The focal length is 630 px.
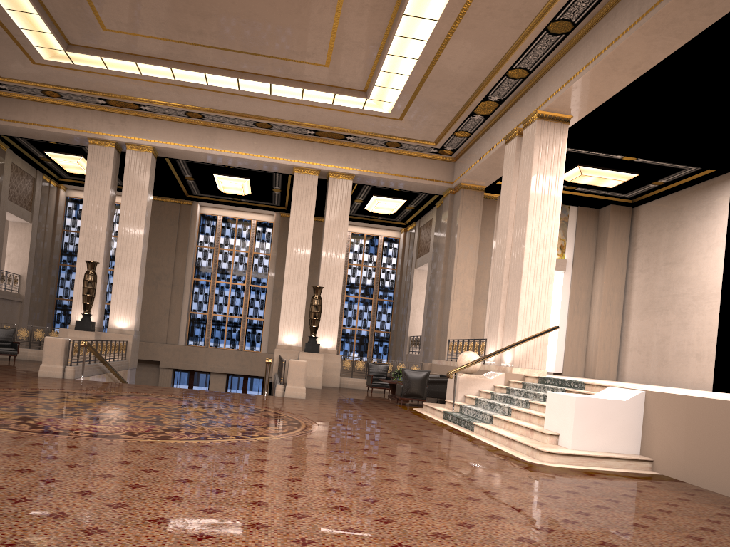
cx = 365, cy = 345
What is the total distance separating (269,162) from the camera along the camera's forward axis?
18.3 meters

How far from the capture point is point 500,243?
14248 mm

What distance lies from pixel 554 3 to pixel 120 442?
9.76m

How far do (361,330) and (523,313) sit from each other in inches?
546

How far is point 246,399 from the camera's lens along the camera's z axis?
11941mm

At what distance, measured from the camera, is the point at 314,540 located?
3587mm

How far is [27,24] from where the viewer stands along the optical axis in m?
13.3

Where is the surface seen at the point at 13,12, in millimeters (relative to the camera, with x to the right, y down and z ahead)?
(-7164, -6789, 12790)

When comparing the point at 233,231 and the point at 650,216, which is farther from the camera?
the point at 233,231

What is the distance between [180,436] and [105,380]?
930 cm

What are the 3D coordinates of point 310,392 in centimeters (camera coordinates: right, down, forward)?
(-135, 115, 1550)

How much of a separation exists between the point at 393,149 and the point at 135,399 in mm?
11864

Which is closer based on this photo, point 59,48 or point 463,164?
point 59,48

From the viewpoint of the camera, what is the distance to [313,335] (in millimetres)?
17252

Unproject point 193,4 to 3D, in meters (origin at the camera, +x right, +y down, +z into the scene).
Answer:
(-3.29, -6.55, 12.06)

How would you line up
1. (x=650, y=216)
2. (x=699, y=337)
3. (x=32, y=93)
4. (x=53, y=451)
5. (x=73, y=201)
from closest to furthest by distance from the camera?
(x=53, y=451), (x=699, y=337), (x=32, y=93), (x=650, y=216), (x=73, y=201)

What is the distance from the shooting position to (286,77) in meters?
15.0

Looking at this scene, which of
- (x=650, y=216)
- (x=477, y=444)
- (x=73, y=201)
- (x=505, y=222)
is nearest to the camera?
(x=477, y=444)

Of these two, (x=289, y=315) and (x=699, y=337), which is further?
(x=289, y=315)

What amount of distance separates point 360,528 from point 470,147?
15.5 m

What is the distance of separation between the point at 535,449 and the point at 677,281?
37.8 feet

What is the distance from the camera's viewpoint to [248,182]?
69.5ft

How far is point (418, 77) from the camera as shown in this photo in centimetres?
1396
